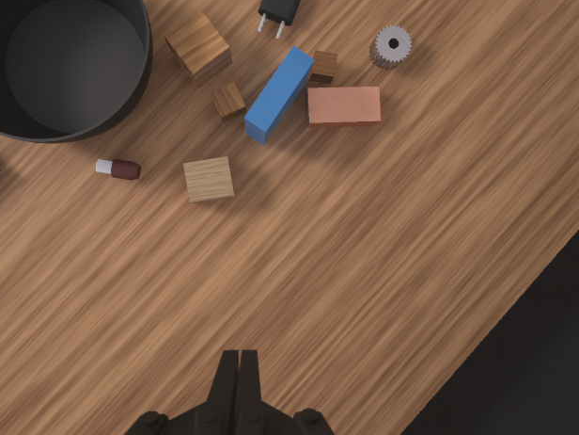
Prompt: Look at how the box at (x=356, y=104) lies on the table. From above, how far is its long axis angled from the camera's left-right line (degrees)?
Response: 2

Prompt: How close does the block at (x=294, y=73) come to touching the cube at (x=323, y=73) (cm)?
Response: 0.6

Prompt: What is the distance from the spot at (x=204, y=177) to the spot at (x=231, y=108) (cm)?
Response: 6.9

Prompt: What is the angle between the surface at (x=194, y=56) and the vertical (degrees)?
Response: 90

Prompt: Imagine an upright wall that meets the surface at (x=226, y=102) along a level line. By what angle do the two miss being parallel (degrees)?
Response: 90

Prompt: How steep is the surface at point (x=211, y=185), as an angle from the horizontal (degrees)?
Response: 0

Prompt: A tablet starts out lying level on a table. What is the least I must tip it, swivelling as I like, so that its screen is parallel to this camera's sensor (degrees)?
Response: 5

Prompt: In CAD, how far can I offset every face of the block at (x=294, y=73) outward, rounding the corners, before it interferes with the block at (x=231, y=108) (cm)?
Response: 1.1

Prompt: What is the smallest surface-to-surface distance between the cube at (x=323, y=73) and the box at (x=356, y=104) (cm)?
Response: 0.8

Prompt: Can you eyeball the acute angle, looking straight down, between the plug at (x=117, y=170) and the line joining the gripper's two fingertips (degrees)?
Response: 9

